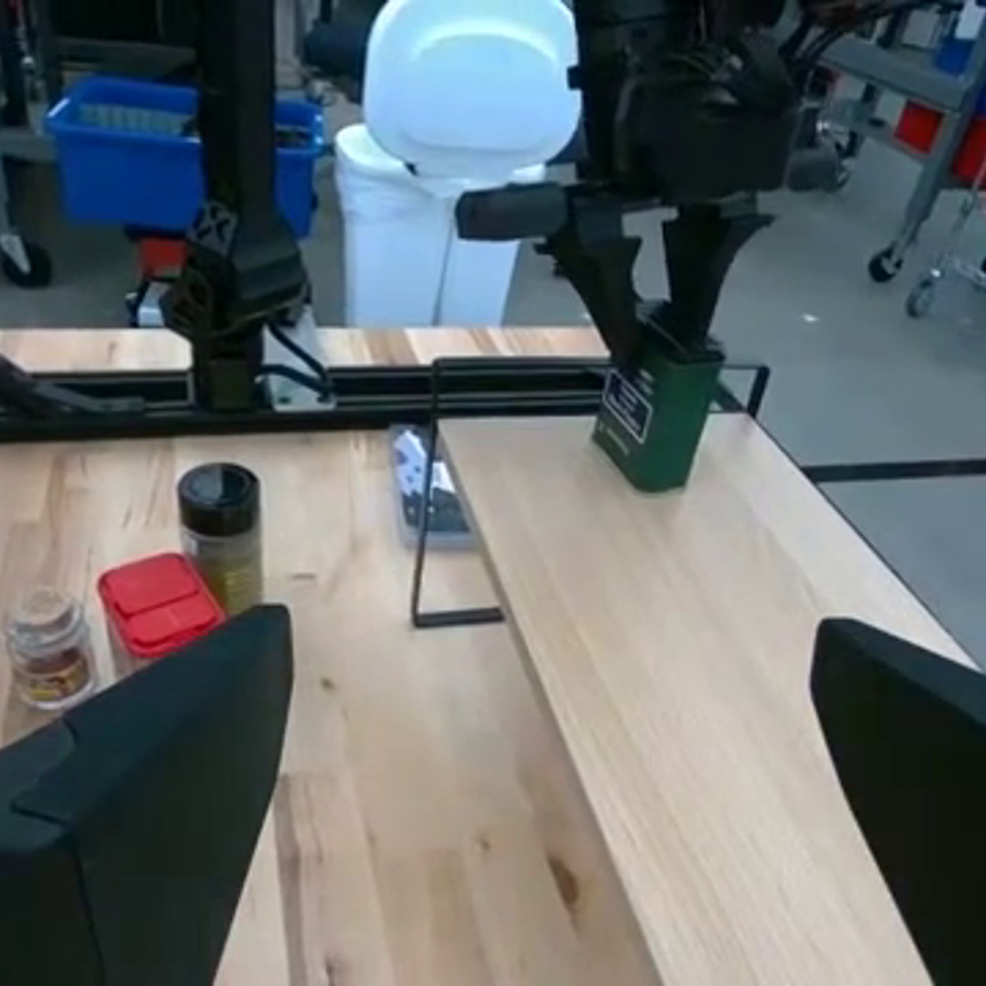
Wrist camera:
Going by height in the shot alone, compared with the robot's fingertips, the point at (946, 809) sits lower.
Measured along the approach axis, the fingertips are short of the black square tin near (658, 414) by 0.326 m.
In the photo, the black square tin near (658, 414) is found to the right of the gripper.
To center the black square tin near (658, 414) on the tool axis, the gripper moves 0.078 m right and 0.058 m down.
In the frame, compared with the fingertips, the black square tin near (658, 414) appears higher.
